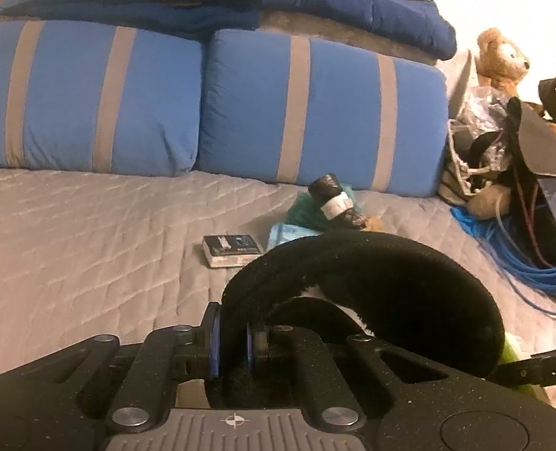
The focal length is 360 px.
Question: Need to know how much deeper the teddy bear at (502, 53) is than the bed at (47, 256). In mm, please.
Answer: The teddy bear at (502, 53) is farther by 461 millimeters.

Question: How far is pixel (280, 138) from where the picture was taken, in mm?
Answer: The camera is 697 millimeters from pixel (280, 138).

Question: How much is the distance from the navy blanket at (371, 17) to pixel (260, 128), in mm?
Answer: Just about 394 millimeters.

Question: Figure out whether the navy blanket at (371, 17) or pixel (110, 3) is nearer the camera.
Answer: The closer one is pixel (110, 3).

Question: Kindly provide the distance between the teddy bear at (502, 53) and pixel (466, 291). In mm, please.
Answer: Somewhere around 1126 millimeters.

Question: Depth estimate for pixel (75, 382), please. In mm, please.
Answer: 61 millimeters from the camera.

Question: Depth estimate for pixel (418, 401), please. In mm, please.
Answer: 61 millimeters from the camera.

